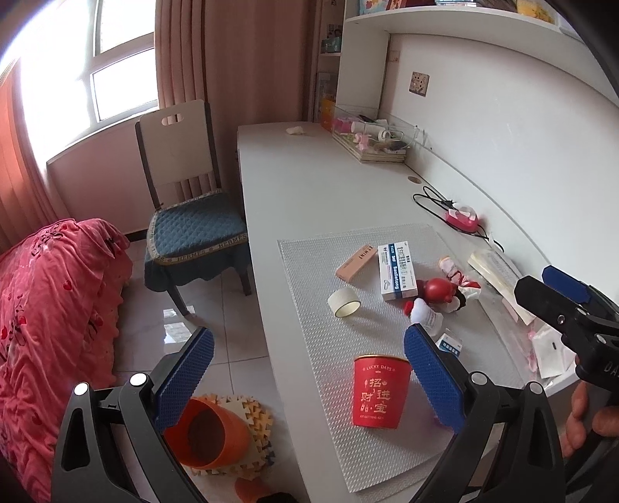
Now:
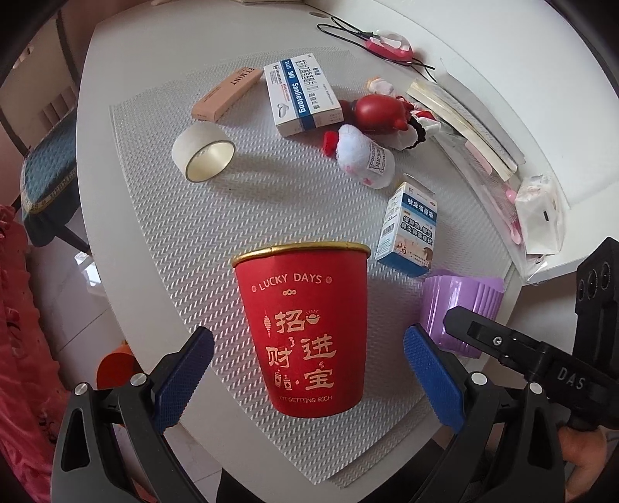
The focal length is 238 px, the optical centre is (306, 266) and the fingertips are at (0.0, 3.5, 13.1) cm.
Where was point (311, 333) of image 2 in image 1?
[382, 388]
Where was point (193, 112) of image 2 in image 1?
[337, 272]
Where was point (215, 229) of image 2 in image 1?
[342, 343]
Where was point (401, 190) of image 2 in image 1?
[441, 338]
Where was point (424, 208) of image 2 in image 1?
[452, 348]
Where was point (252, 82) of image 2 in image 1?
[371, 257]
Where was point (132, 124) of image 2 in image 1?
[297, 264]
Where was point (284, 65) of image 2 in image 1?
[390, 249]
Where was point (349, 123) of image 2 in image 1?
[420, 297]
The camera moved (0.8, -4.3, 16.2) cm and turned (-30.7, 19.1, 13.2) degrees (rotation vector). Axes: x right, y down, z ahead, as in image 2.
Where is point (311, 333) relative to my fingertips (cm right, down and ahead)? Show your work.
In image 1: (382, 388)
Lens distortion: too large to triangulate
Depth ≈ 9.5 cm
Right of the camera = (x - centre x) * depth / focal length = (311 - 306) * 9.5 / 238 = 0.2 cm
Down from the camera = (y - centre y) * depth / focal length = (333 - 266) * 9.5 / 238 = 2.7 cm
From the fingertips = (right, down, depth) - fingertips = (0.2, 2.7, 9.5) - (0.0, 3.5, 13.1) = (0.2, -0.8, -3.6) cm
Is that point where the fingertips would close? maybe
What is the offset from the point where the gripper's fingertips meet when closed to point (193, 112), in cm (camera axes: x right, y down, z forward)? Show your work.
In image 1: (337, 272)
Lens distortion: too large to triangulate
Depth ≈ 15.9 cm
Right of the camera ≈ -10.0 cm
Down from the camera ≈ -13.5 cm
From the fingertips = (right, down, depth) - fingertips = (-10.0, -13.5, 15.9) - (0.0, 3.5, 13.1) = (-10.0, -17.0, 2.8) cm
Is that point where the fingertips would close? no
